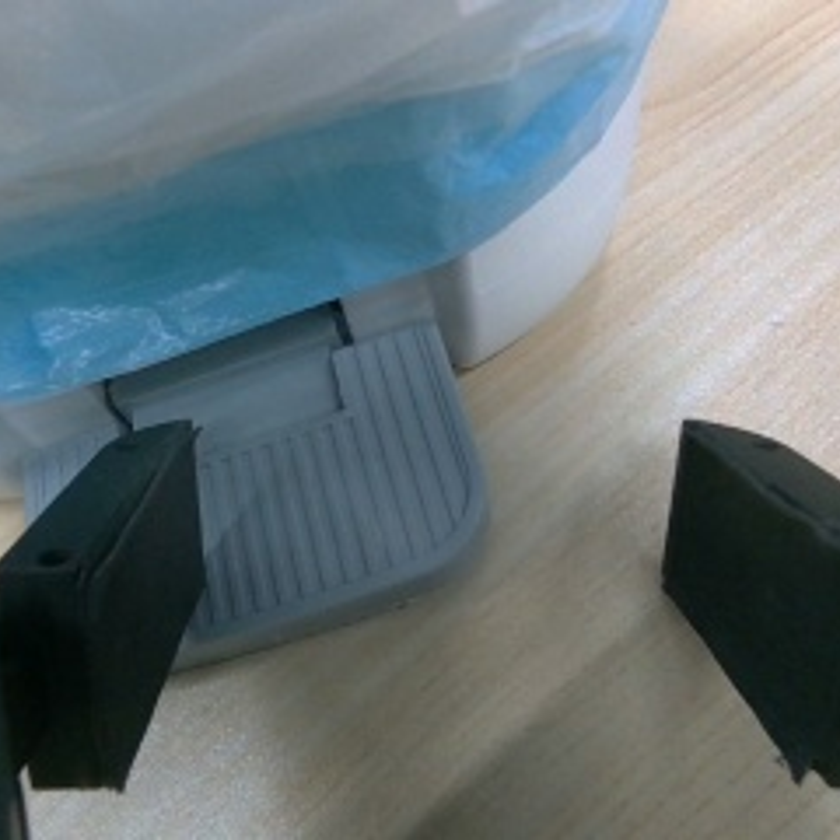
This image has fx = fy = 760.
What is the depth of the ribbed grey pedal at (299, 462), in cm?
12.1
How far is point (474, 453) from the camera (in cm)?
11.0
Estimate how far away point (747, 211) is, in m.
0.14
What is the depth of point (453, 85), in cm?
7.6
